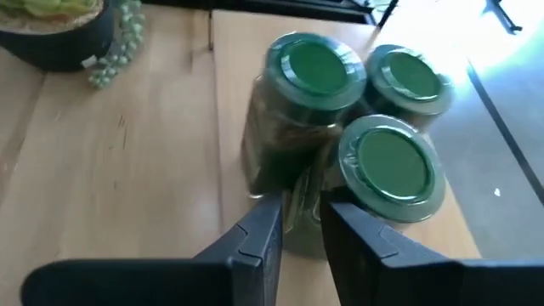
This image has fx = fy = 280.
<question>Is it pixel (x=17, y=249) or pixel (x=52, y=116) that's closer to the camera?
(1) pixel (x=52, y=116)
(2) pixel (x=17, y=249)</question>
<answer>2</answer>
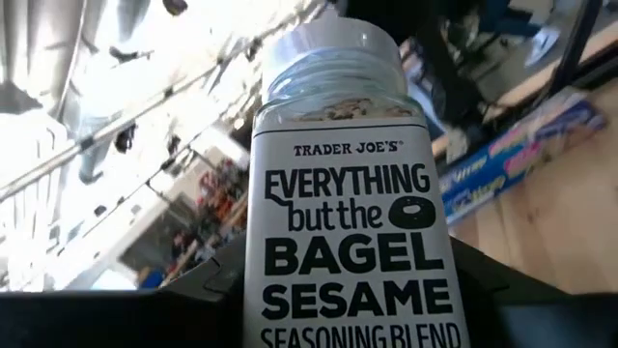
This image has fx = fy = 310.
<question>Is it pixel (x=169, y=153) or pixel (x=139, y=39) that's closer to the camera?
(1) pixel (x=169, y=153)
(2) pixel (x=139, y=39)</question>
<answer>2</answer>
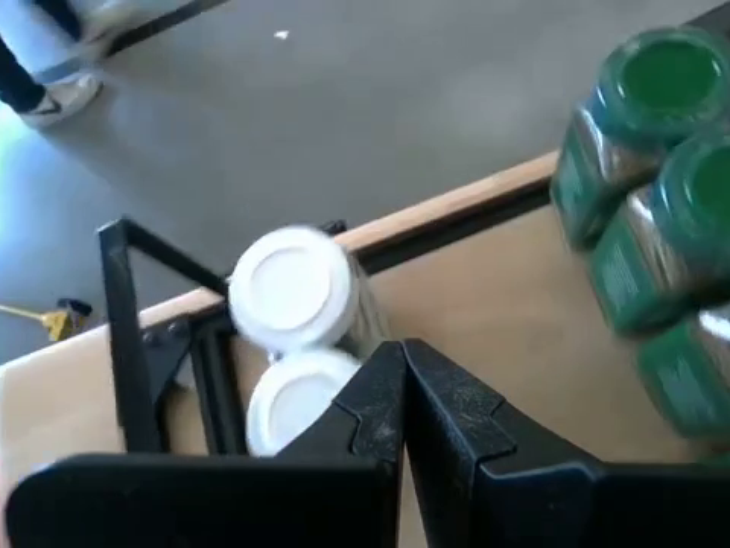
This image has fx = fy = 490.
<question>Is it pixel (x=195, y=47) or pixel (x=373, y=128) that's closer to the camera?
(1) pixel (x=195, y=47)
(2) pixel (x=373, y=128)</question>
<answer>2</answer>
